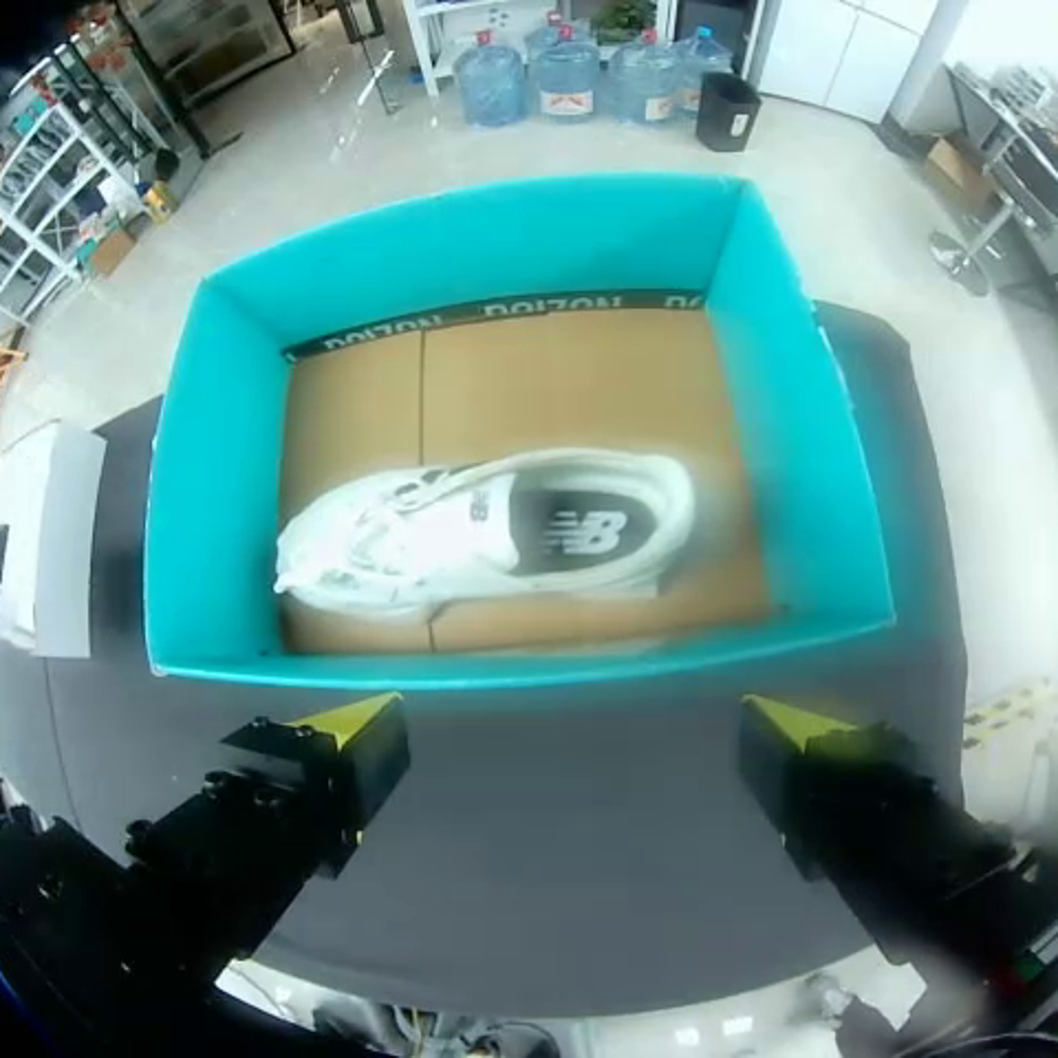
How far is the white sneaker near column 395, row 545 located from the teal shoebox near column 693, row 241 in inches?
My estimate is 11.4 in.
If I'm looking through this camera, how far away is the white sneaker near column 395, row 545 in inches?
About 9.8 in.
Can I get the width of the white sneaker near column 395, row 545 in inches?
2.8 in, roughly.
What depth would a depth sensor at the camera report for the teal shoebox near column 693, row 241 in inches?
The depth is 11.2 in.
